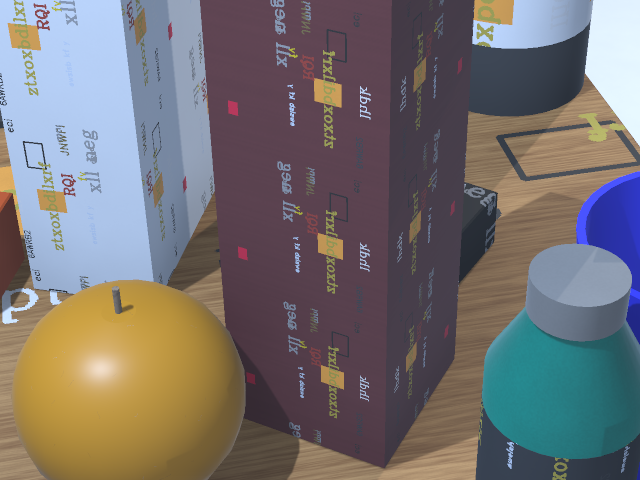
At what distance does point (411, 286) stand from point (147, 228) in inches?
5.30

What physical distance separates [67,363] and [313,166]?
4.16 inches

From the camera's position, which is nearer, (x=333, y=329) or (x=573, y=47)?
(x=333, y=329)

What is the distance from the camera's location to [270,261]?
46.9 cm

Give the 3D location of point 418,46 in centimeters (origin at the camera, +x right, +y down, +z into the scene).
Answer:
(3.1, -6.0, 41.6)

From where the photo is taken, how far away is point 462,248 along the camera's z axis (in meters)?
0.58

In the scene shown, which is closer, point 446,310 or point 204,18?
point 204,18

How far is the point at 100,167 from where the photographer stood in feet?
1.78

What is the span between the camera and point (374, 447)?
19.59 inches

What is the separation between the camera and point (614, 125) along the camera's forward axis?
27.24 inches

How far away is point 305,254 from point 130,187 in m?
0.12

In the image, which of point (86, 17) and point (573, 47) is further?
point (573, 47)

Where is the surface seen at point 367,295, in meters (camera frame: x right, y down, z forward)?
(0.016, 0.019, 0.456)

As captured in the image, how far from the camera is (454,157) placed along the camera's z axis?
47.8 cm

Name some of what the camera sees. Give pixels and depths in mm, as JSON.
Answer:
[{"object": "bottle", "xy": [564, 376], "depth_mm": 395}]

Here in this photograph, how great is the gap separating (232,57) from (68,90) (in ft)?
0.40

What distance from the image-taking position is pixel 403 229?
449mm

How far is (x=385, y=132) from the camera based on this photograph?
413 mm
